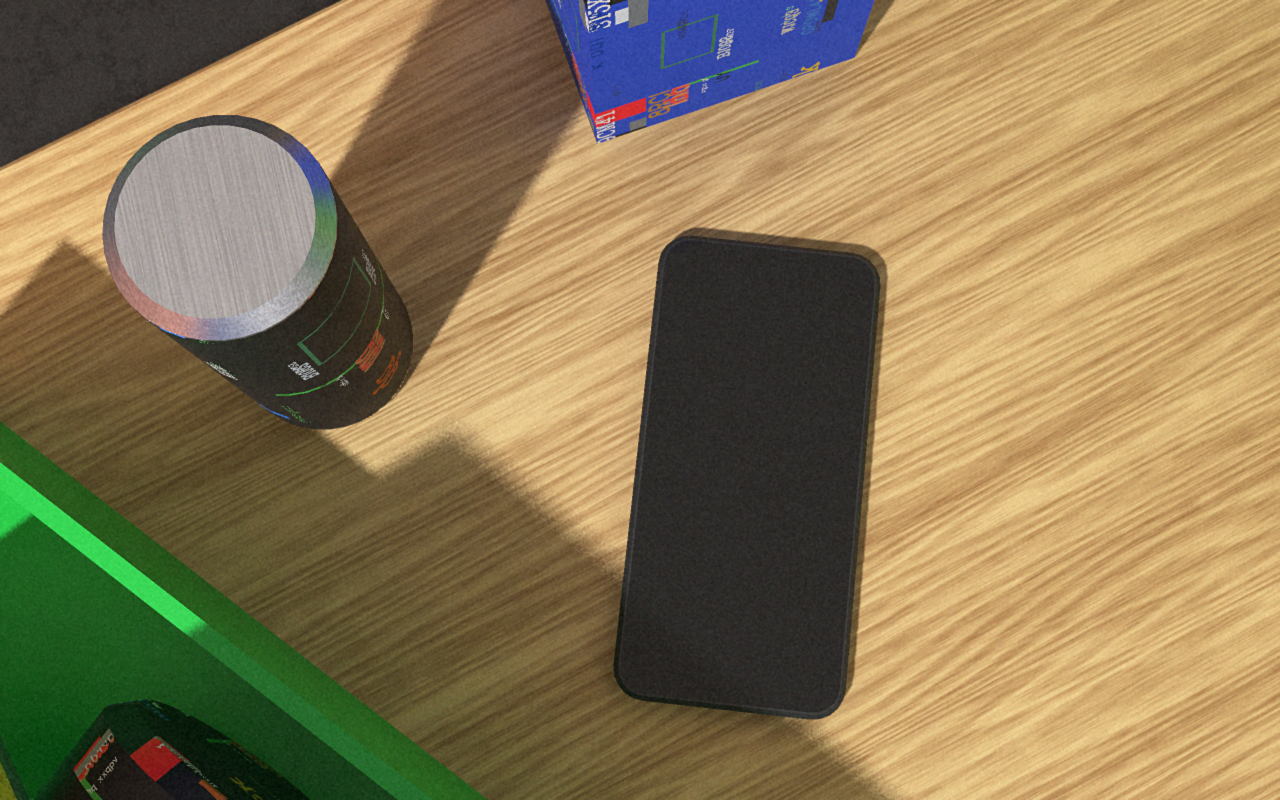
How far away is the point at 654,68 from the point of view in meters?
0.455

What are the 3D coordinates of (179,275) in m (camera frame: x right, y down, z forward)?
(-0.102, -0.028, 0.355)

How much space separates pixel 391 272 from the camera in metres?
0.493

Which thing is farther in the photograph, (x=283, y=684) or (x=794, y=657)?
(x=794, y=657)

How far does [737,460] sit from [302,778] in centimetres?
15.7

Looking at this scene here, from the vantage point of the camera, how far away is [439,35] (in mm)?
507

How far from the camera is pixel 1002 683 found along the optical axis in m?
0.471

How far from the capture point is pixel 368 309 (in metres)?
0.409

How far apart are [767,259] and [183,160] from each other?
0.623ft

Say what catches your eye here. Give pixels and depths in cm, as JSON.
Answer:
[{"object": "can", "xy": [258, 270], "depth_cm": 35.5}]

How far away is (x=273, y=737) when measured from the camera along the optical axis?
465mm

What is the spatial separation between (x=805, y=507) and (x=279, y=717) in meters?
0.166

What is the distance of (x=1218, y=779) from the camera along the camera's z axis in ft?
1.530

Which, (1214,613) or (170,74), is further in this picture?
(170,74)

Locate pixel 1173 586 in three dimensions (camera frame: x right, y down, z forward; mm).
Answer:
(159, 56, 476)

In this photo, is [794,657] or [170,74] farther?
[170,74]

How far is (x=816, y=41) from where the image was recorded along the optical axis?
47.9 cm

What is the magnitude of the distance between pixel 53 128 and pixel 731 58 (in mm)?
941
